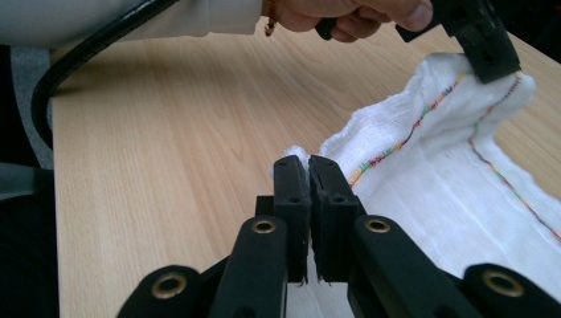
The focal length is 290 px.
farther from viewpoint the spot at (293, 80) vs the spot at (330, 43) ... the spot at (330, 43)
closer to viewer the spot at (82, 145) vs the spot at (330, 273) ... the spot at (330, 273)
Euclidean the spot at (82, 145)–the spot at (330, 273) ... 0.214 meters
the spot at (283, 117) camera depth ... 0.261 meters
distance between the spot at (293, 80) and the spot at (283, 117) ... 0.056 meters
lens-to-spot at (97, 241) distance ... 0.173 meters
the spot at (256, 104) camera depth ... 0.267 meters
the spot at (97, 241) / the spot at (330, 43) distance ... 0.313 meters
